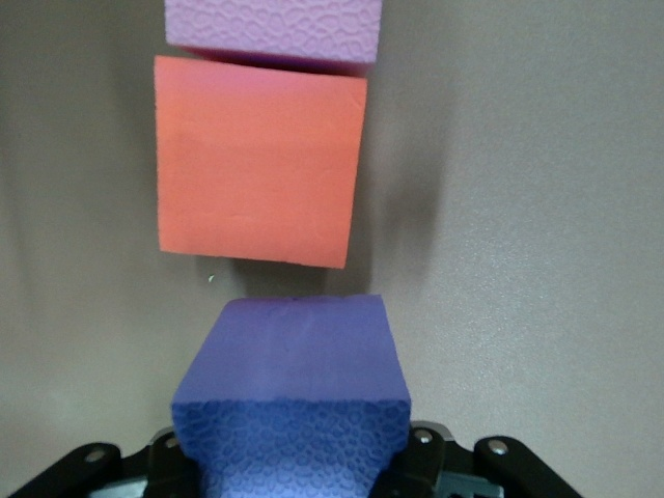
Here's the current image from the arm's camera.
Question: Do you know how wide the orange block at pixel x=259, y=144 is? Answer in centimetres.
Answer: 6.2

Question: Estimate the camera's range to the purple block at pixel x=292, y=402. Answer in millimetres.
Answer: 96

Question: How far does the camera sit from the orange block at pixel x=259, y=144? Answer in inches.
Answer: 4.9

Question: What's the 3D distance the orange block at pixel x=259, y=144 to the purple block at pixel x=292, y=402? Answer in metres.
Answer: 0.076

